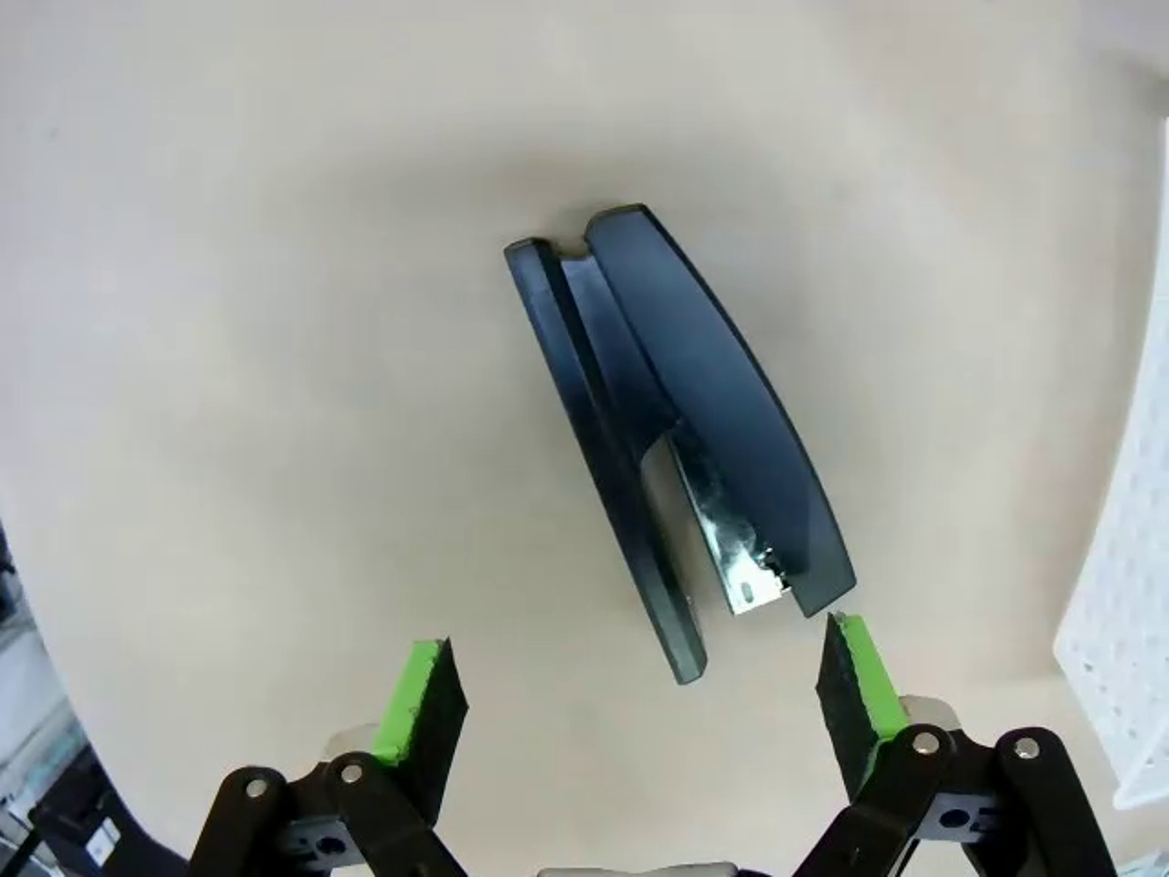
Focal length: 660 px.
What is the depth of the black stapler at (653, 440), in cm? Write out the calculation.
Physical span ≈ 4.5 cm
Opposite edges: (590, 467), (772, 391)
Span in the image = sqrt((772 - 590)^2 + (467 - 391)^2) = 197 px
Depth = focal length * physical span / span in the image = 660 * 4.5 / 197 = 15.1 cm
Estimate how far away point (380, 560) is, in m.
0.20
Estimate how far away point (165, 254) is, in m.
0.17
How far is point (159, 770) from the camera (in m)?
0.26
